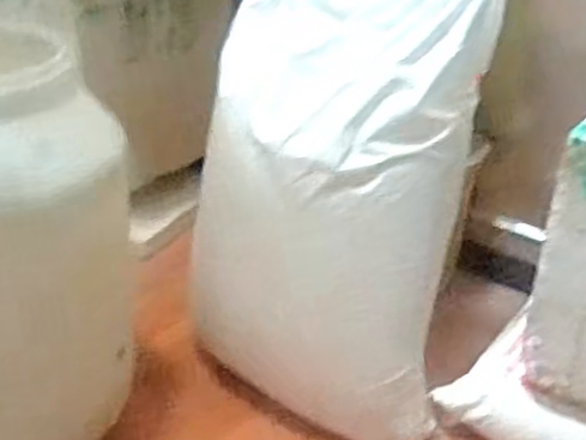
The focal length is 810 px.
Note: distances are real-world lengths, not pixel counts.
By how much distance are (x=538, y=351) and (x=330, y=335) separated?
30.1 centimetres

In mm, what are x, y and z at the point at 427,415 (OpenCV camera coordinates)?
(213, 307, 1276)

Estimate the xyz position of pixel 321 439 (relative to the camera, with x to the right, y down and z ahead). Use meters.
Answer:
(0.046, 0.336, 1.259)

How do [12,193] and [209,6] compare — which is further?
[209,6]

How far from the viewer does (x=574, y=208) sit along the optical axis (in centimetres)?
104.0

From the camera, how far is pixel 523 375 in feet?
4.056

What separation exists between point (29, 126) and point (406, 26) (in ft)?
1.670

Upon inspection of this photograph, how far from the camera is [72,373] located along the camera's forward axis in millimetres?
1043

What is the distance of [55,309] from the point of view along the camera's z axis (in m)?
1.004

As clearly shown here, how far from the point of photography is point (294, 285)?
1.172 metres

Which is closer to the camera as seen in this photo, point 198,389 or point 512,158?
point 198,389

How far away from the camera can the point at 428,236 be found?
1152mm

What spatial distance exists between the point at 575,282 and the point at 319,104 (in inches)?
16.77

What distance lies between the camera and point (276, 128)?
1120 millimetres

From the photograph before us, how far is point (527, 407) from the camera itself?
1228 mm

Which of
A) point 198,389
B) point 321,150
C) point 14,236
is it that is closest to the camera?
point 14,236

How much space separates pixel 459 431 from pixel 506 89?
75.1cm

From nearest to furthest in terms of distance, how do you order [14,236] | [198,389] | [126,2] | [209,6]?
[14,236] → [198,389] → [126,2] → [209,6]

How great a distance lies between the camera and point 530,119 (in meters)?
1.680

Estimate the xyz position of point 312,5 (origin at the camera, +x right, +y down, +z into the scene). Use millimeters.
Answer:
(30, -325, 1209)

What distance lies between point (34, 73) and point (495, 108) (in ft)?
3.367

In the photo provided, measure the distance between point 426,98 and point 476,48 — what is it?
4.94 inches

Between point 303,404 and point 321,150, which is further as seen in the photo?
point 303,404
